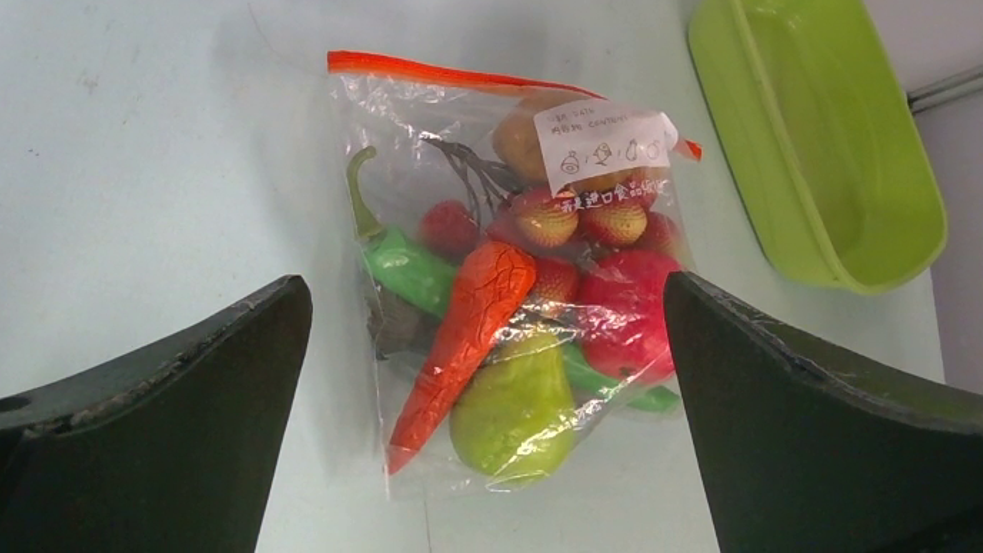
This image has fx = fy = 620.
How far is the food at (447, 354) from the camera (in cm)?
35.3
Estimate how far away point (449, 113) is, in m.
0.379
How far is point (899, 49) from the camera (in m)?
0.875
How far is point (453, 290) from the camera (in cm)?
33.7
